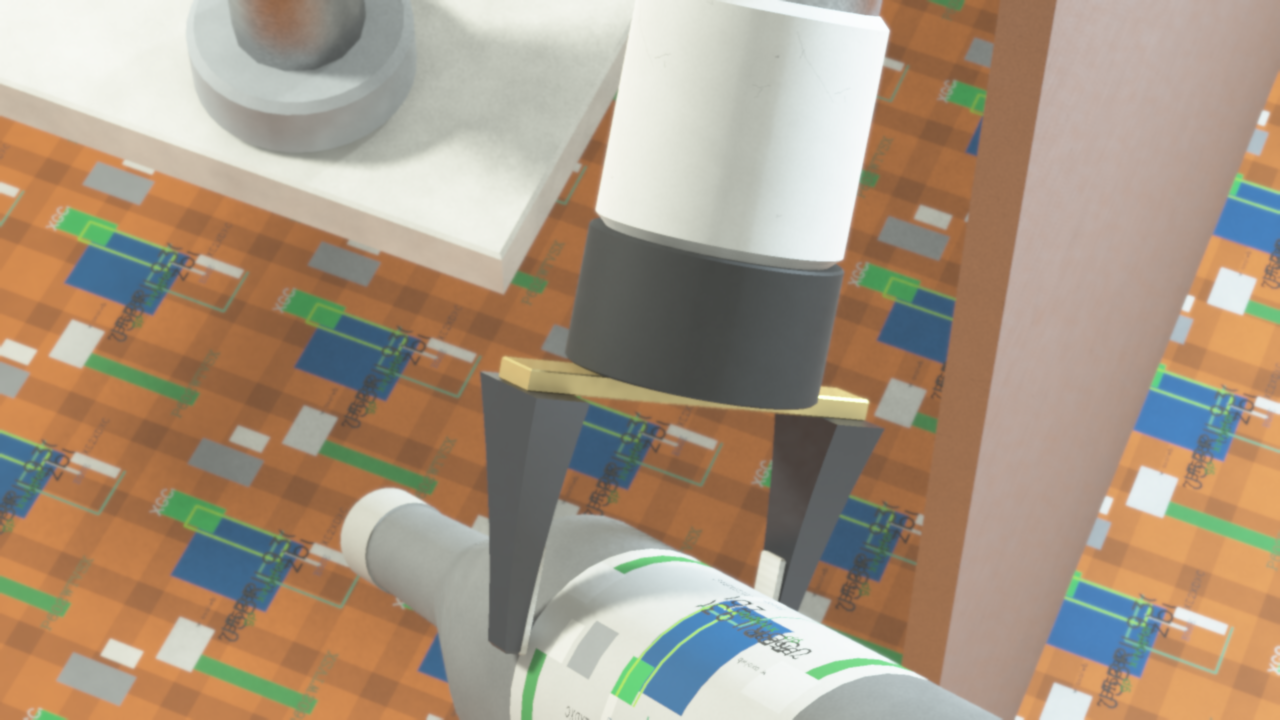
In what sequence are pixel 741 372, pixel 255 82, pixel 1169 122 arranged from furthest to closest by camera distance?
pixel 1169 122 → pixel 255 82 → pixel 741 372

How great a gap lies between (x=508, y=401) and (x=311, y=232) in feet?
4.768

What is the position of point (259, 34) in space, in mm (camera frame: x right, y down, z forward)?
(-168, -144, 1386)

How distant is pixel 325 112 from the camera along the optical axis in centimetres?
139.5

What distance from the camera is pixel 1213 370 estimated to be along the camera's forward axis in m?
2.189

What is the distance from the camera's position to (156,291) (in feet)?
7.298

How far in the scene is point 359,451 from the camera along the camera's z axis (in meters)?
2.149

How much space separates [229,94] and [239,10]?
0.039 m

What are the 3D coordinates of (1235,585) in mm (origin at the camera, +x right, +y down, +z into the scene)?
(396, 150, 2092)

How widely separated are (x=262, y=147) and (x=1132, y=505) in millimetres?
892

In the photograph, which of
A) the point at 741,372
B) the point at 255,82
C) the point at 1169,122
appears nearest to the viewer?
the point at 741,372

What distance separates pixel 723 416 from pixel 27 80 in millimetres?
816

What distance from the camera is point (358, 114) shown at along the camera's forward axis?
140.6cm

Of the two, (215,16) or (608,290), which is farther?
(215,16)

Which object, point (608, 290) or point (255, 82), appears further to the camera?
point (255, 82)

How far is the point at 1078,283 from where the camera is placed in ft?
4.875

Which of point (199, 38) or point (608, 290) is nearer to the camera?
point (608, 290)

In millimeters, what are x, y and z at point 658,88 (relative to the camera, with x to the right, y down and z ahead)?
(5, -70, 812)

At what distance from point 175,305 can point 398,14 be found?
2.739ft

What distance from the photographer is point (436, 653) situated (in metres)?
2.061

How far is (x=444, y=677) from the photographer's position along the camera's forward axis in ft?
6.729

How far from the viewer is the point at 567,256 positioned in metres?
2.243

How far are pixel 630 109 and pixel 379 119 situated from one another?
0.611 meters
